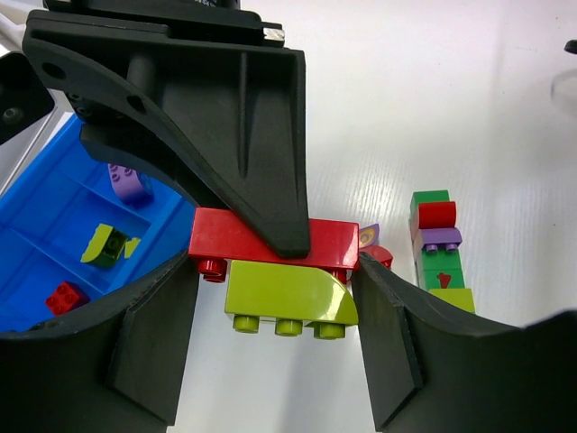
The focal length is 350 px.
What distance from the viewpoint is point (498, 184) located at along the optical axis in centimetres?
36.9

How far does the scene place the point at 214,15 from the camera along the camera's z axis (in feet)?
0.46

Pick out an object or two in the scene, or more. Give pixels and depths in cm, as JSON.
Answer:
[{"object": "red brick", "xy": [222, 236], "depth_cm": 12.8}, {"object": "lime brick", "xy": [288, 300], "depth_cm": 12.1}]

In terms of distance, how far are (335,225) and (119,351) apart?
0.08m

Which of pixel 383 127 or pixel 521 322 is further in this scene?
pixel 383 127

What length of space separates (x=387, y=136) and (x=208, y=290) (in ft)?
0.89

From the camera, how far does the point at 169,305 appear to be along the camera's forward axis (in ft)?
0.36

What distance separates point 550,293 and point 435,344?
33.3 centimetres

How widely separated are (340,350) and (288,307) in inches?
9.36

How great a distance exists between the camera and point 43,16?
0.12m

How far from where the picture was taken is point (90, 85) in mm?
130

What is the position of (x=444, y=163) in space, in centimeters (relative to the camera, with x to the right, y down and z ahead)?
(17.0, -5.9, 39.0)

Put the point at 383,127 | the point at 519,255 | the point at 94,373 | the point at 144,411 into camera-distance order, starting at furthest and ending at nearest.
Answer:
the point at 383,127, the point at 519,255, the point at 144,411, the point at 94,373

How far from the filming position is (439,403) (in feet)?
0.22

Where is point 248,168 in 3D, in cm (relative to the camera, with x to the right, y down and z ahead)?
(-1.6, -1.8, 13.1)

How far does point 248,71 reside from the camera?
5.51 inches

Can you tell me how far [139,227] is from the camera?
1.386 feet
